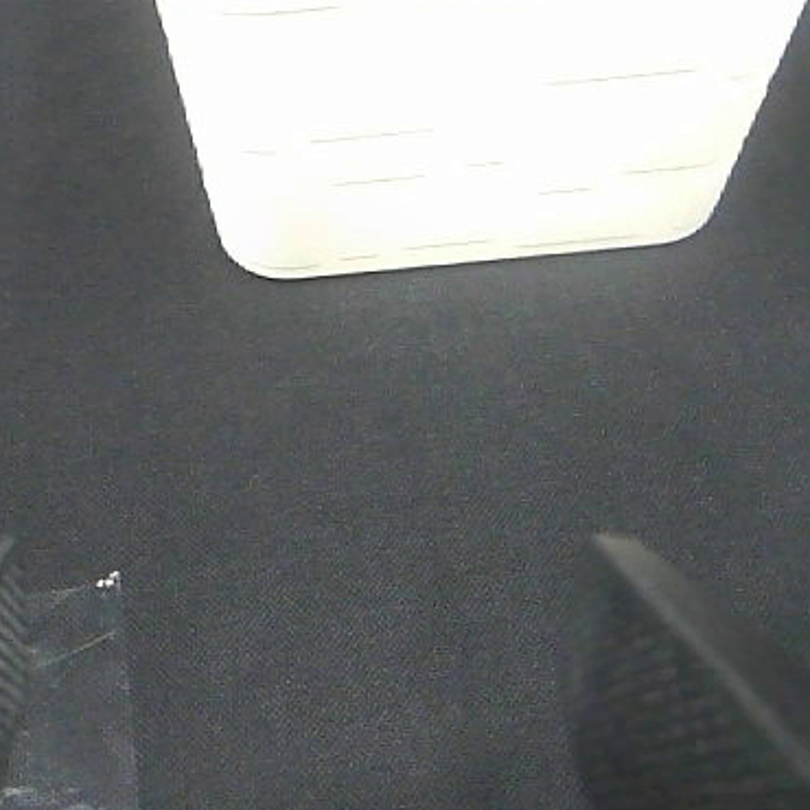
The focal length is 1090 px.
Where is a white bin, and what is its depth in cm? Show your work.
Position in the image: (493, 64)
Opposite edges: (171, 62), (778, 62)
Span in pixels = 778 - 171 = 607 px
Real span ≈ 21.0 cm
Distance from the camera = focal length · real span / span in pixels = 1090 · 21.0 / 607 = 37.7 cm
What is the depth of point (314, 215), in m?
0.430
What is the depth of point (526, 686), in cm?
35.4
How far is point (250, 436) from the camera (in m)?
0.417
